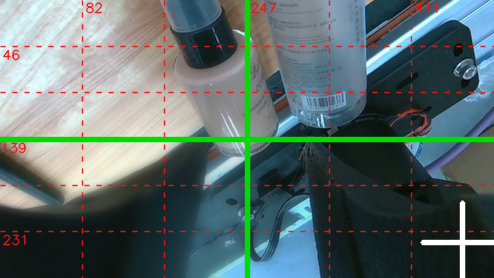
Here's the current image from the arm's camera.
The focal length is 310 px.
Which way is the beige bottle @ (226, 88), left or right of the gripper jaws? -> I'd say left.
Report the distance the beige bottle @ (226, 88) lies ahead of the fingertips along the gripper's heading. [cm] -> The beige bottle @ (226, 88): 0.6 centimeters.
